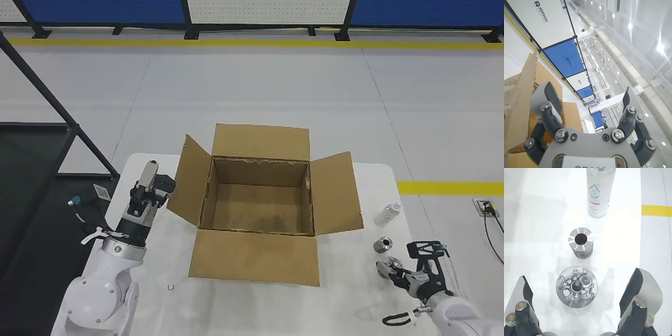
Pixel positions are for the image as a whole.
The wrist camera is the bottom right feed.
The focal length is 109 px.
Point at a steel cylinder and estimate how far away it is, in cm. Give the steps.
Location: (580, 242)
Opposite edges: (568, 242), (593, 243)
Apparent span = √((593 - 568)² + (243 - 242)²) = 25 px
Physical span ≈ 3.7 cm
Depth = focal length × physical span / apparent span = 109 × 3.7 / 25 = 16.1 cm
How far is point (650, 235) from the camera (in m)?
0.83
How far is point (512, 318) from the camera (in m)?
0.08
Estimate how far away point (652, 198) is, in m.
0.92
